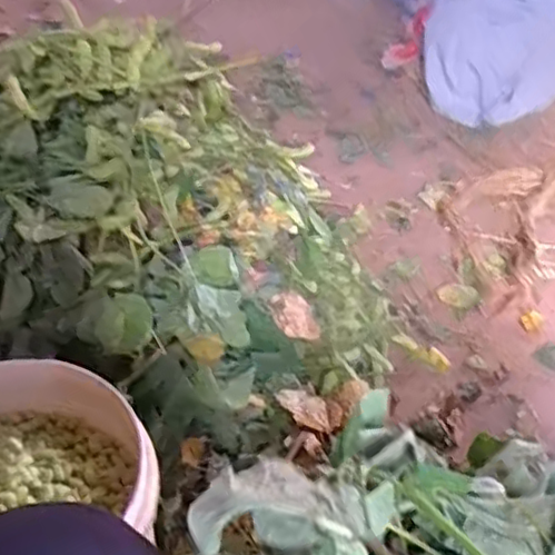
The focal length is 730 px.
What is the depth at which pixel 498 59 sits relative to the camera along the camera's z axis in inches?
57.91

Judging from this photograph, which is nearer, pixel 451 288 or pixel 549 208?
pixel 451 288

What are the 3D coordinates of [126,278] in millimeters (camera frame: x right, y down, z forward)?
(-153, 2, 739)

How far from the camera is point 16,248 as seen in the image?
30.97 inches

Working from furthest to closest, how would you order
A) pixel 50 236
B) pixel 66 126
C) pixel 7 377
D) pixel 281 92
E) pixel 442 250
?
pixel 281 92 > pixel 442 250 > pixel 66 126 > pixel 50 236 > pixel 7 377

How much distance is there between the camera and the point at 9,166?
0.76 metres

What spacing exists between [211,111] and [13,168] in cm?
25.3

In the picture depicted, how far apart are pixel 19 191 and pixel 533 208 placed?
2.665 feet

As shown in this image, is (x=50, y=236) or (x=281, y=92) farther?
(x=281, y=92)

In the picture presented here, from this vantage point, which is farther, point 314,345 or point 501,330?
point 501,330

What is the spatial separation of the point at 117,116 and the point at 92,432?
1.188ft

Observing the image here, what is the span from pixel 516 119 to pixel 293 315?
86.0 centimetres

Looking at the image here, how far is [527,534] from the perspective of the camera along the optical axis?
36.3cm

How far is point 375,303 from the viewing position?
947mm

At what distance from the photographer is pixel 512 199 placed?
121.9cm

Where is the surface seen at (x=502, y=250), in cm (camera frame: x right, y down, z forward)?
(34.4, -4.0, 110.7)

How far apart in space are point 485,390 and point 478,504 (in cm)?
54.9

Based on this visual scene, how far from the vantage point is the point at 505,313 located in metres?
1.02

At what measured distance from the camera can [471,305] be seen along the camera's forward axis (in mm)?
1037

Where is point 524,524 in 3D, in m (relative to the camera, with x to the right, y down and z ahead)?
(0.129, 0.129, 0.367)

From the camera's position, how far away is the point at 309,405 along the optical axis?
80.5cm

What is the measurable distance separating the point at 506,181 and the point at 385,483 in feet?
3.15

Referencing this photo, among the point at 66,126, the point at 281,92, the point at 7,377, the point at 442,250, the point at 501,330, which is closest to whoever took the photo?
the point at 7,377
